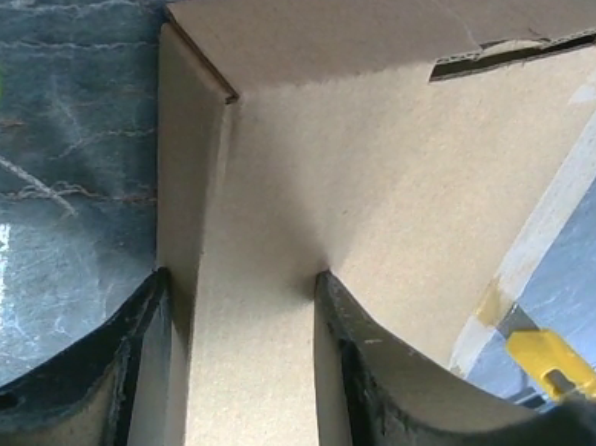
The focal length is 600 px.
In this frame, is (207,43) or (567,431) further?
(207,43)

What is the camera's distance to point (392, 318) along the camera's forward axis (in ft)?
0.590

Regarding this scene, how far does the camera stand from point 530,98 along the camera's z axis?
13.6cm

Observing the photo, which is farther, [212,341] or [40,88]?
[212,341]

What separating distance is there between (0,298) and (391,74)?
97mm

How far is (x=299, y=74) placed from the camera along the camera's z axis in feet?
0.318

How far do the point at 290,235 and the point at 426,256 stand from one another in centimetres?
5.4

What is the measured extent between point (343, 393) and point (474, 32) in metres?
0.073

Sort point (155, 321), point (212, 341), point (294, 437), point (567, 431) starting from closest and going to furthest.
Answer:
1. point (567, 431)
2. point (155, 321)
3. point (212, 341)
4. point (294, 437)

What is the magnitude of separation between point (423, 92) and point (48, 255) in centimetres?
8.7

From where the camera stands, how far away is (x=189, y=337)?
0.434ft

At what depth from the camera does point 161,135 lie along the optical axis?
0.117 m

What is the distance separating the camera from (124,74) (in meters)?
0.111

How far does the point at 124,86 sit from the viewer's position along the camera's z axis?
11.3 cm

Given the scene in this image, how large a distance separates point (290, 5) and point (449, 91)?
3.5cm

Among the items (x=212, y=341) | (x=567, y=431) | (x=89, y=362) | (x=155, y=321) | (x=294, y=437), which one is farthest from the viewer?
(x=294, y=437)

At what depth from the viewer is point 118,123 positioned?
0.386ft

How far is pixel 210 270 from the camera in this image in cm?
11.8

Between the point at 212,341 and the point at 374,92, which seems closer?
the point at 374,92

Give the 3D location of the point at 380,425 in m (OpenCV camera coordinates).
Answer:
(0.010, 0.024, 0.073)

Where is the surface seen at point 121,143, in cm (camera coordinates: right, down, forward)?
(-3.6, -1.6, 12.1)

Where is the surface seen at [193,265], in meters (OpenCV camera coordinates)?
(-0.021, 0.009, 0.119)

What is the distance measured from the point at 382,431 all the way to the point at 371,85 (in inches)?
2.29
